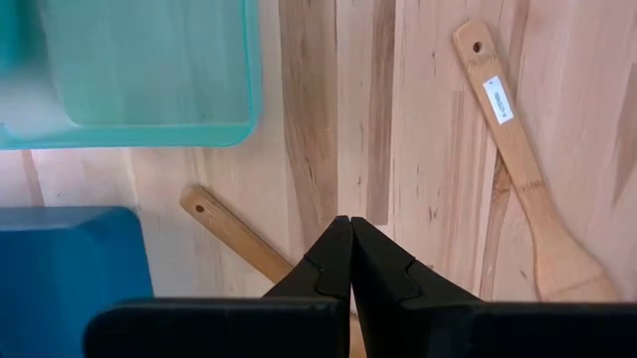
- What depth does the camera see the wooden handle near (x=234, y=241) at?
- about 11.3 in
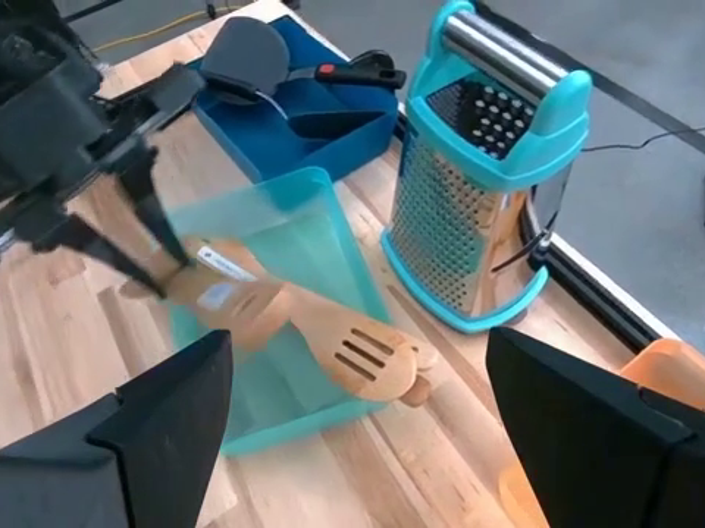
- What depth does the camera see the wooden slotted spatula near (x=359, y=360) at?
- about 14.7 in
